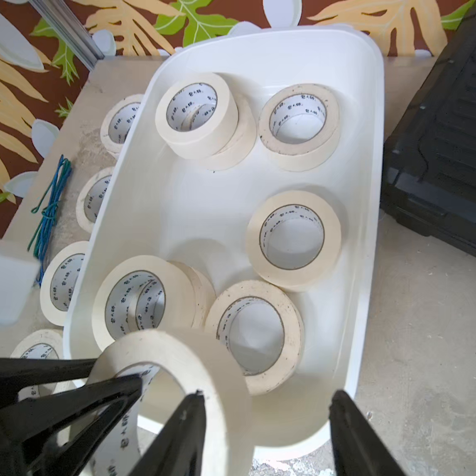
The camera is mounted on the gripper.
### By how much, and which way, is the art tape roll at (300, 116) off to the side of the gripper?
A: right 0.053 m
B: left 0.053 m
A

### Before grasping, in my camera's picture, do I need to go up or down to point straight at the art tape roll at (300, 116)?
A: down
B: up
B

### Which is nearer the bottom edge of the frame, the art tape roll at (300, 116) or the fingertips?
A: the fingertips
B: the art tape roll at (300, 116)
A

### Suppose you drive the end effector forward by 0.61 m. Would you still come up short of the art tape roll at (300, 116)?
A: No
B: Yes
A

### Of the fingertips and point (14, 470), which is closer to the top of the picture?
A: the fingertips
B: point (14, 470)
A

